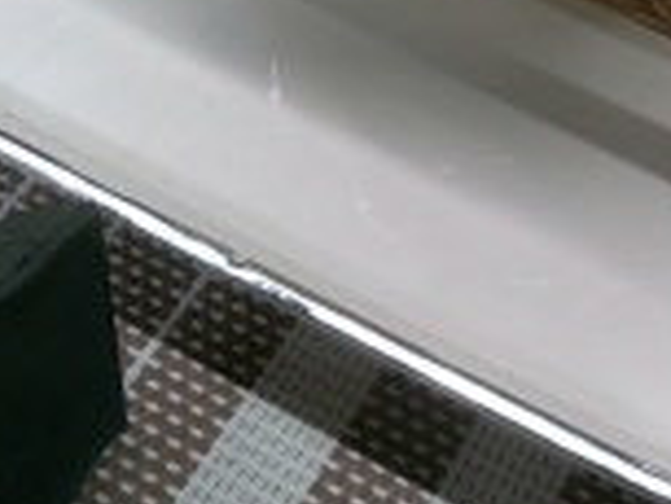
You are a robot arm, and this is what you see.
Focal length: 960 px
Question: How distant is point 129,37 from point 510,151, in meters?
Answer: 0.052 m

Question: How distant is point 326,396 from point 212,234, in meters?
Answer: 0.023 m

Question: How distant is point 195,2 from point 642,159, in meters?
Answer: 0.062 m

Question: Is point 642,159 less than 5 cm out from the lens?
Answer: no

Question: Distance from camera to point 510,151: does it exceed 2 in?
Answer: yes

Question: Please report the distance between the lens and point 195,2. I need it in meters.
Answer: 0.128 m

